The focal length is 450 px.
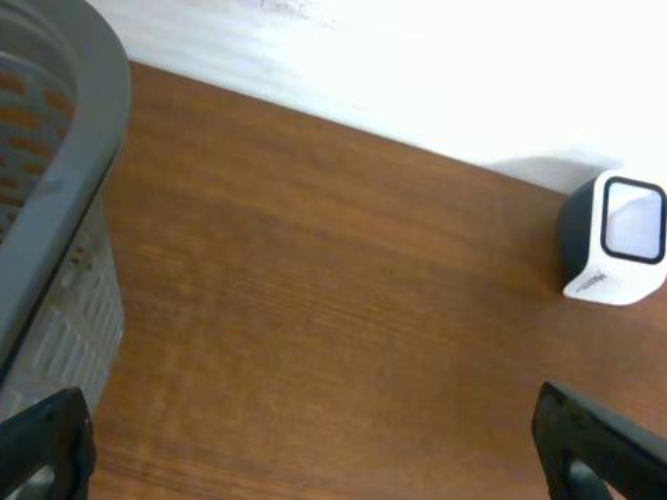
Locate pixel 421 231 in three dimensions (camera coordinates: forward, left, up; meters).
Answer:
(0.512, -0.098, 0.021)

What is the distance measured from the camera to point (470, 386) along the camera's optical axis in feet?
1.455

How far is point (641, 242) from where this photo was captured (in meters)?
0.476

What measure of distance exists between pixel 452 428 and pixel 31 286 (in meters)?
0.385

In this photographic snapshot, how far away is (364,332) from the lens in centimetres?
44.5

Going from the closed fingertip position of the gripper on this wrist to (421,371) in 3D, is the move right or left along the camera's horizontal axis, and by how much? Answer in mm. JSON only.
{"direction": "right", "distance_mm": 90}

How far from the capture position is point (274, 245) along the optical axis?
466mm

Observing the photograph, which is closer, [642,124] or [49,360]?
[49,360]

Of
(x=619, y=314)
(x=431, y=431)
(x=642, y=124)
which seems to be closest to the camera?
(x=431, y=431)

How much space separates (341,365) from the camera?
425 millimetres

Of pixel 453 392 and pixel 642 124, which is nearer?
pixel 453 392

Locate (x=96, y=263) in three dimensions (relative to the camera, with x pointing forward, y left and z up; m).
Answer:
(0.261, 0.140, -0.008)

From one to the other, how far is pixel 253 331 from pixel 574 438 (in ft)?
1.193

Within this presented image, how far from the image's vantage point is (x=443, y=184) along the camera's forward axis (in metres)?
0.549

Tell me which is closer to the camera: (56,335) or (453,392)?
(56,335)

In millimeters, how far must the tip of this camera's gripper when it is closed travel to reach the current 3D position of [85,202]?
111

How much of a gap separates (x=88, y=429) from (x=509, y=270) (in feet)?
1.599

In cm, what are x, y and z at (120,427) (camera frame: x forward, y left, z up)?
(36.2, 17.6, -14.6)

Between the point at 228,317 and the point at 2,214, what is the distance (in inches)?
7.90

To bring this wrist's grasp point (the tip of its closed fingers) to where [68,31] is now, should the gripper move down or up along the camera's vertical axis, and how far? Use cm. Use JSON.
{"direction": "up", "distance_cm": 12.3}

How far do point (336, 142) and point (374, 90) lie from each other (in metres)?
0.073

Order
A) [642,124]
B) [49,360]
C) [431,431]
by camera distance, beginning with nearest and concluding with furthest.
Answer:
1. [49,360]
2. [431,431]
3. [642,124]

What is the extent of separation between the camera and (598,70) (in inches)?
17.08

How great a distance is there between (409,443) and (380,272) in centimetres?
16.7

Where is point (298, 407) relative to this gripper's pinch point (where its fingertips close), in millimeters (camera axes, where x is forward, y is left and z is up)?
(305, 27, -107)

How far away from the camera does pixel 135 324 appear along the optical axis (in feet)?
1.314

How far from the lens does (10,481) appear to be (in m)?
0.071
